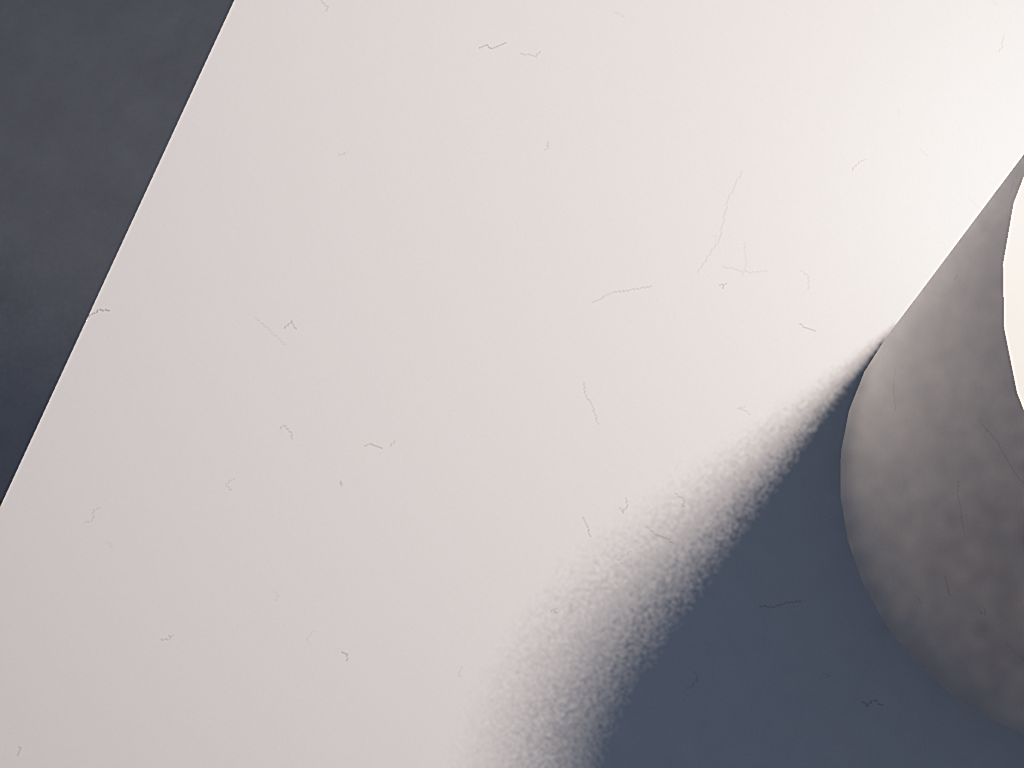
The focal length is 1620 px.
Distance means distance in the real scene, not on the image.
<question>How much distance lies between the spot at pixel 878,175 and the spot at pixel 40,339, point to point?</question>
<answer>Close to 1604 millimetres.</answer>
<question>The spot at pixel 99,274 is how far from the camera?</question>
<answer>1752 millimetres or so.</answer>
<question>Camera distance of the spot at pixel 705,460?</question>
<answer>I'd estimate 217 millimetres.</answer>
